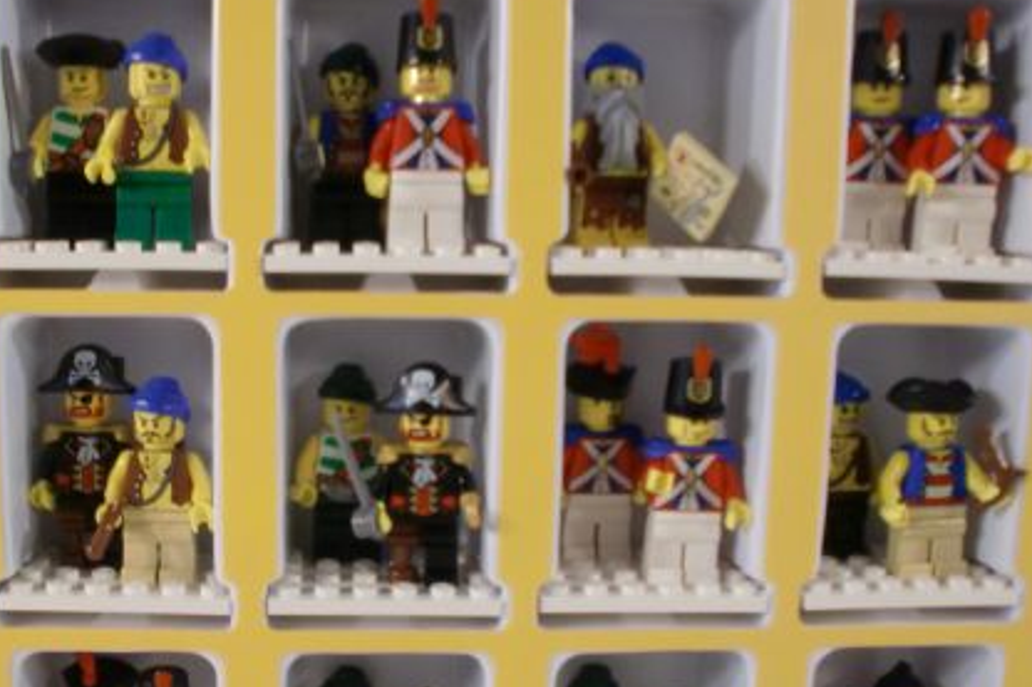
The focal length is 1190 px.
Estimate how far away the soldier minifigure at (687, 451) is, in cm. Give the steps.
Endpoints: (699, 344), (705, 587)
True size ≈ 5.3 cm
Size in the image = √((705 - 699)² + (587 - 344)²) = 243 px
Distance = focal length × true size / size in the image = 1190 × 5.3 / 243 = 26.0 cm
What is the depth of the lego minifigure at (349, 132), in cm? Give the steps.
Endpoints: (345, 43), (345, 249)
True size ≈ 4.4 cm
Size in the image = 249 - 43 = 206 px
Distance = focal length × true size / size in the image = 1190 × 4.4 / 206 = 25.4 cm
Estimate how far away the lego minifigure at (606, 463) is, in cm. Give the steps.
Endpoints: (607, 324), (599, 572)
True size ≈ 5.7 cm
Size in the image = √((607 - 599)² + (572 - 324)²) = 248 px
Distance = focal length × true size / size in the image = 1190 × 5.7 / 248 = 27.4 cm
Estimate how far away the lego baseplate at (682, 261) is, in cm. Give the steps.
Endpoints: (548, 261), (788, 266)
True size ≈ 5.1 cm
Size in the image = √((788 - 548)² + (266 - 261)²) = 240 px
Distance = focal length × true size / size in the image = 1190 × 5.1 / 240 = 25.3 cm
